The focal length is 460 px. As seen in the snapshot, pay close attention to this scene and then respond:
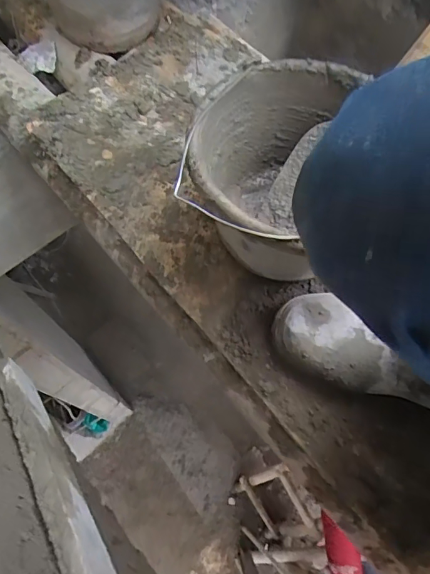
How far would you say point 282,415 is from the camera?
51.7 cm

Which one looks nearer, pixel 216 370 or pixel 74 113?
pixel 216 370

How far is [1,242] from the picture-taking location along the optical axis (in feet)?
3.142

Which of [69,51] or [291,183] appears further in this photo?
[69,51]

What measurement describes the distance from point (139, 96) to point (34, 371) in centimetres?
134.2

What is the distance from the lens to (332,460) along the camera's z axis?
49.7 centimetres

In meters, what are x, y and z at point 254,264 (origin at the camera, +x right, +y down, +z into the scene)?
(0.044, -0.027, 0.521)

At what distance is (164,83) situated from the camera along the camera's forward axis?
2.202 feet

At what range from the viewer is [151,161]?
0.617m

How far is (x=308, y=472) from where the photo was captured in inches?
20.74

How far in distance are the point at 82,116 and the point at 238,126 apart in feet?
0.814

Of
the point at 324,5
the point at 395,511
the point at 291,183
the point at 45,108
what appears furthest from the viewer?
the point at 324,5

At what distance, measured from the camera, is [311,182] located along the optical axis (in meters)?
0.180

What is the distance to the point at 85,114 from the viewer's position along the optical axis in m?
0.635

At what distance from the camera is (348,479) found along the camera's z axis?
48.8 centimetres

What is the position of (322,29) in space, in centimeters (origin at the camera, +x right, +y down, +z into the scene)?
(25.0, -59.9, 103.4)

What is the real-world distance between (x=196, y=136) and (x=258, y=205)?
158mm

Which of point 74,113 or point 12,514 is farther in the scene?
point 74,113

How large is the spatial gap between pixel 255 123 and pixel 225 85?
81mm

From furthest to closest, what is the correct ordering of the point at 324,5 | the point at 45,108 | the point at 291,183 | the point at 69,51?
the point at 324,5 → the point at 69,51 → the point at 45,108 → the point at 291,183

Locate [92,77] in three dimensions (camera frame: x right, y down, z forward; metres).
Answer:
(-0.187, -0.320, 0.667)

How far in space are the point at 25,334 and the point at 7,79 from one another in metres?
0.877

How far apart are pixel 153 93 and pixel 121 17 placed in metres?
0.111
